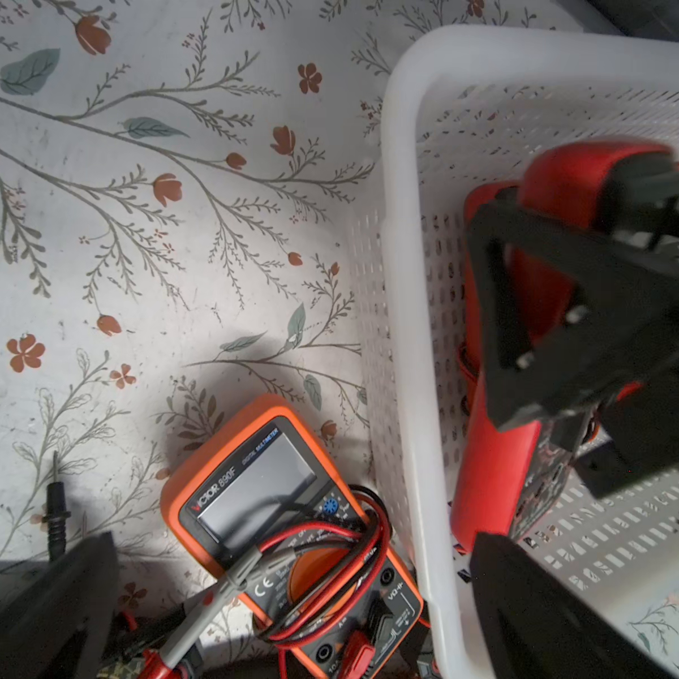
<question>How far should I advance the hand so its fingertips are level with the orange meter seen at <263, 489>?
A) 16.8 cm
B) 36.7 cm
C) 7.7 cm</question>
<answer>C) 7.7 cm</answer>
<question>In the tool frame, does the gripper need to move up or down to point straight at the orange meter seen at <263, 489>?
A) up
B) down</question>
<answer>B) down</answer>
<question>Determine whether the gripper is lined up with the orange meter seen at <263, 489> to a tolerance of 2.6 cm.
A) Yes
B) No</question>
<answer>B) No</answer>
